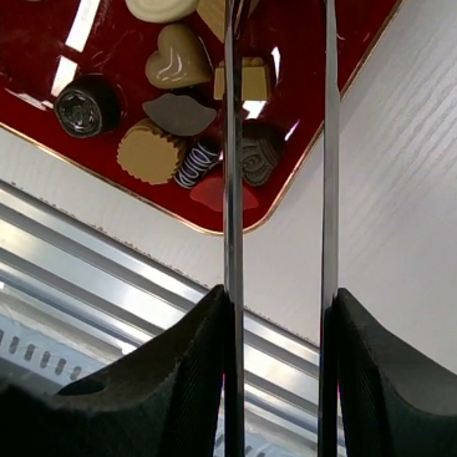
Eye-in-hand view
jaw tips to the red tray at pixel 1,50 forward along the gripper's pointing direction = 0.130 metres.
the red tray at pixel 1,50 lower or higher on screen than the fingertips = Higher.
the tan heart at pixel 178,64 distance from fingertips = 0.121 metres.
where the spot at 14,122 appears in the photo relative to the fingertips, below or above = Above.
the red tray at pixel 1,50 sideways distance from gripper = 0.133 metres left.
